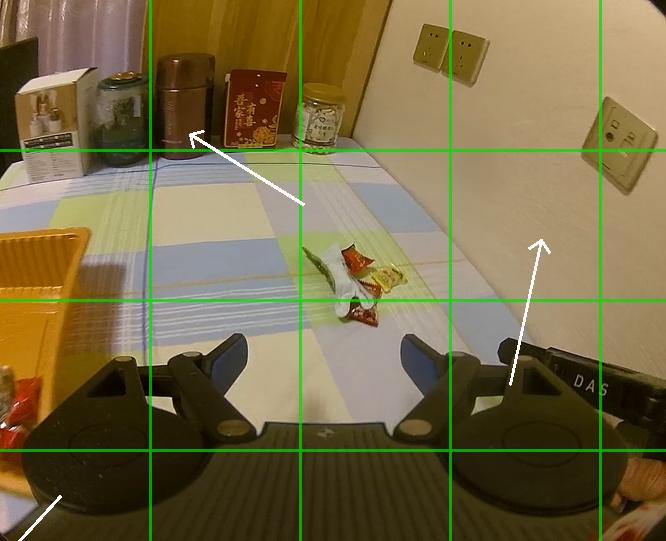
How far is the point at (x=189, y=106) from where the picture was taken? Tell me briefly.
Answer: 46.4 centimeters from the camera.
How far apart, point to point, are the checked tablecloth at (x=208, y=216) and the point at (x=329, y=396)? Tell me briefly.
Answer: About 29.5 centimeters apart.
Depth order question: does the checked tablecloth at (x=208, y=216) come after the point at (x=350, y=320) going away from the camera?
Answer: Yep.
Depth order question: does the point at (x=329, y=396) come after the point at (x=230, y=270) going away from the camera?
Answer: Nope.
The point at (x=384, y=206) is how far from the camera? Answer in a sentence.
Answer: The point at (x=384, y=206) sits about 53.6 centimeters away.
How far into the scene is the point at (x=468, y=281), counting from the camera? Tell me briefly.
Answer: Roughly 43.5 centimeters.
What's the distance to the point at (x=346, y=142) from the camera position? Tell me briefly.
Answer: Approximately 72.1 centimeters.
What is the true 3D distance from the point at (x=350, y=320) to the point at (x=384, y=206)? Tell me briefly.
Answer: Around 26.9 centimeters.
